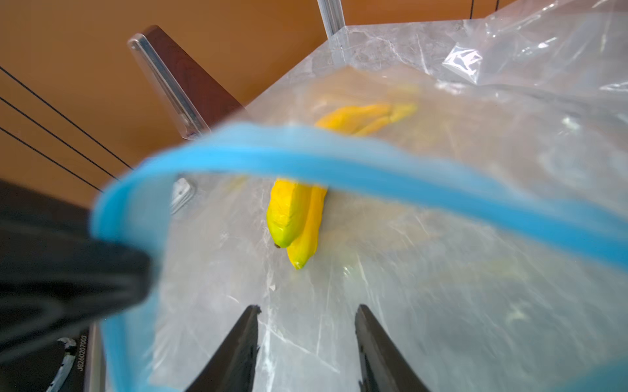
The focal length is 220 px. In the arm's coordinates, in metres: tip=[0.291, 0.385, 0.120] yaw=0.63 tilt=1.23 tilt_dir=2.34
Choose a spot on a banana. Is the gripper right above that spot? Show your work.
Banana: at (286, 219)
Where the gripper would land: (359, 356)
Error right in the image ≈ -0.033 m
Error up in the image ≈ 0.081 m
Image right, in the arm's axes = (cos(yaw), sin(yaw)) = (cos(0.63), sin(0.63)) = (0.808, 0.589)
Image up, in the arm's axes = (-sin(yaw), cos(yaw)) = (-0.589, 0.808)
Move = error right * image right + error up * image up = -0.033 * (0.808, 0.589) + 0.081 * (-0.589, 0.808) = (-0.074, 0.046) m
Target = tip + move = (0.291, 0.385) + (-0.074, 0.046) = (0.217, 0.431) m
Distance to move = sqrt((-0.074)^2 + 0.046^2) = 0.087 m
Lined up (within 0.02 m)? 0.087 >= 0.02, so no
